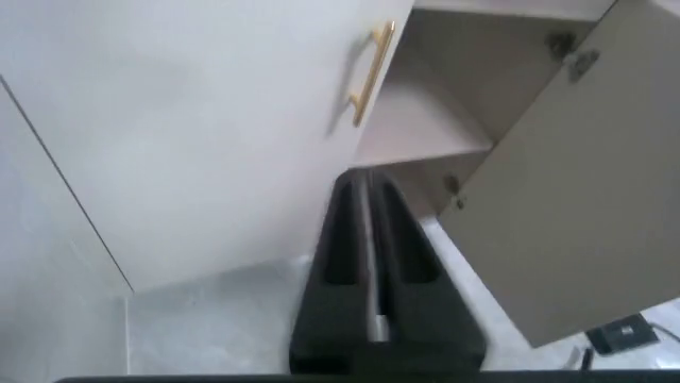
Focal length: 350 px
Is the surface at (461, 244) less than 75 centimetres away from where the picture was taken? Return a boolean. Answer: false
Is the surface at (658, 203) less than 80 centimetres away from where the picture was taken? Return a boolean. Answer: true
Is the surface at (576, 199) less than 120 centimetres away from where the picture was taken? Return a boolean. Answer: true
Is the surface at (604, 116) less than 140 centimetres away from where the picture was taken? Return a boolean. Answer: true
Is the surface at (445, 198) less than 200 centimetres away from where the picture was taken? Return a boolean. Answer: true
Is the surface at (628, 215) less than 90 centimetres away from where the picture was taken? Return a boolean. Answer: true
